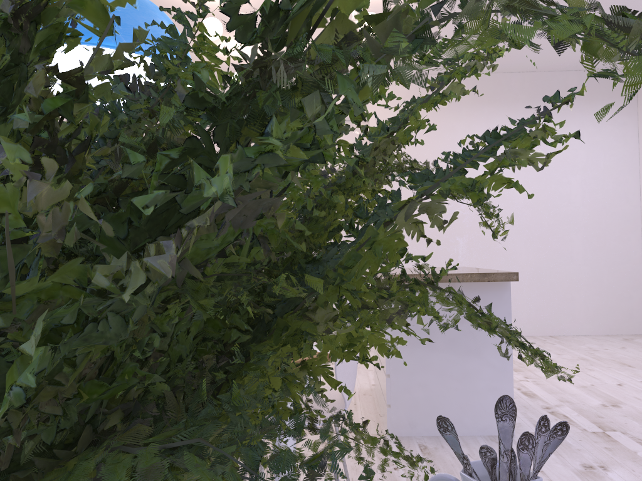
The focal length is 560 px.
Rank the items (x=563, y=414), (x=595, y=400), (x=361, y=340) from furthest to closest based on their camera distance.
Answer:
1. (x=595, y=400)
2. (x=563, y=414)
3. (x=361, y=340)

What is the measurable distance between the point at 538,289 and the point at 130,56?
640 centimetres

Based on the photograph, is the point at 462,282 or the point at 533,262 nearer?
the point at 462,282

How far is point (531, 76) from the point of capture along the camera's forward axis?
243 inches

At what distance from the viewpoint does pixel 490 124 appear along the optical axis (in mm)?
6181

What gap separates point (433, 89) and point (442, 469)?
8.00 feet

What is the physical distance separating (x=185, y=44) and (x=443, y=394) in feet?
9.33

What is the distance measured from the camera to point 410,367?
2.88m

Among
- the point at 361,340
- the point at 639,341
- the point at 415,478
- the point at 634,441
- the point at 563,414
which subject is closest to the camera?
the point at 361,340

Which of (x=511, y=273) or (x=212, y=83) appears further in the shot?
(x=511, y=273)

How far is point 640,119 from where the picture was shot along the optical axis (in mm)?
6080

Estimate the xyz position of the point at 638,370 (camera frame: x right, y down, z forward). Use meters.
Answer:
(2.46, 1.01, 4.31)

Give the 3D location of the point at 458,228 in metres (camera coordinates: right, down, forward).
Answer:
(1.53, -0.14, 6.16)

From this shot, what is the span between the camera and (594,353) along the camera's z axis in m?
5.03

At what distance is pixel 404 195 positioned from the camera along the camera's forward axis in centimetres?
619

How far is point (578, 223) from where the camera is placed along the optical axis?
6123 millimetres

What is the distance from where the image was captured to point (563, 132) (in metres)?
6.15

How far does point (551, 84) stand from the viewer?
20.2 feet

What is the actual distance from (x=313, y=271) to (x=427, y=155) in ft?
20.3

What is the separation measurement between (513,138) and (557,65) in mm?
6541

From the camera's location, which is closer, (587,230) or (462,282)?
(462,282)

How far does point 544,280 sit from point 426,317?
12.3 ft

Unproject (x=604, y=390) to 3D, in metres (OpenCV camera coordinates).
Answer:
(1.89, 1.00, 3.72)
